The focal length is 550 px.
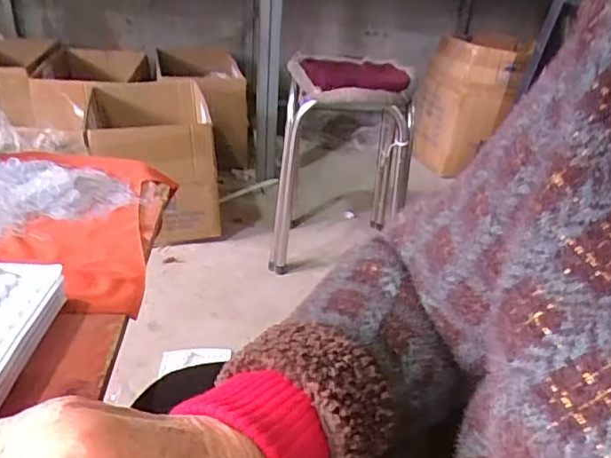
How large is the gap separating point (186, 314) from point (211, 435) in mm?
1012

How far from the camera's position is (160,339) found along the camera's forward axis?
1.116 metres

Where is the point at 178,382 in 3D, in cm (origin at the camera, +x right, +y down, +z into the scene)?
(-9.2, 11.2, 40.3)

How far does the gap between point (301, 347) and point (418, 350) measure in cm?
7.1

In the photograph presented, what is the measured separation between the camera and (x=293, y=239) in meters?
1.454

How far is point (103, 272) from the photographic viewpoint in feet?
1.296

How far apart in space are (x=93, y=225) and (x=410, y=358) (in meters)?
0.300

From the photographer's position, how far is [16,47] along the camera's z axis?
1.950 m

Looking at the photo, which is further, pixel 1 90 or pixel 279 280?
pixel 1 90

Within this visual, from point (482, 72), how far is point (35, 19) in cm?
173.5

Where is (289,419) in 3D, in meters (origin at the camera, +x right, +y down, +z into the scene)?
(-0.006, 0.078, 0.223)

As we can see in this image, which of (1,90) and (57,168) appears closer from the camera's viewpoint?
(57,168)

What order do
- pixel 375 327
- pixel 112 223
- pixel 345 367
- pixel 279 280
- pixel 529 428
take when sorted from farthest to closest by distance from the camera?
pixel 279 280, pixel 112 223, pixel 375 327, pixel 345 367, pixel 529 428

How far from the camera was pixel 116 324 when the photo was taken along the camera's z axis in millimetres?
353

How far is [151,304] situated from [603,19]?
1130 millimetres

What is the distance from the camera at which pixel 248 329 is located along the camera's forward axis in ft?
3.858

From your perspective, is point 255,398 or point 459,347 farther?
point 459,347

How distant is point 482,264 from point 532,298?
0.225ft

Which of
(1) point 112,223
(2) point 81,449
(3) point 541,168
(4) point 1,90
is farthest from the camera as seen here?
(4) point 1,90

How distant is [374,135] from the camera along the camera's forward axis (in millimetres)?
2003

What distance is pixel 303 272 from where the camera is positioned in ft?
4.422

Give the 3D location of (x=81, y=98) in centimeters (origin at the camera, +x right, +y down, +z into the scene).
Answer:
(-62.0, -36.3, 154.8)

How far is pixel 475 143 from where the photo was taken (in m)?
1.864
